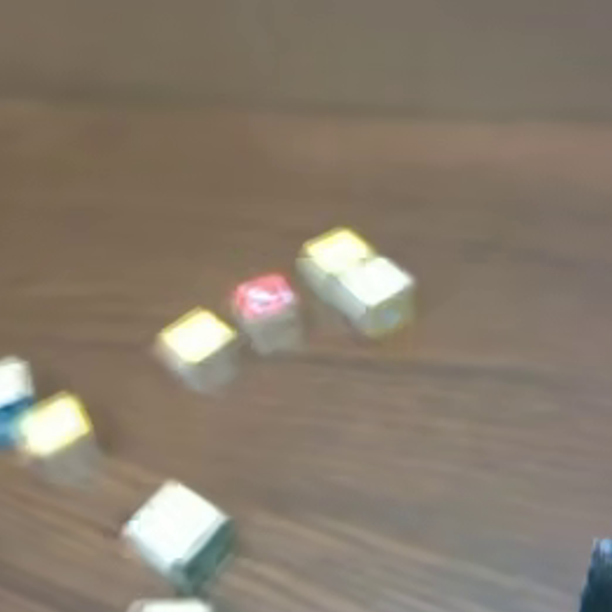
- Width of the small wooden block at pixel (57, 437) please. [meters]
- 0.037m.
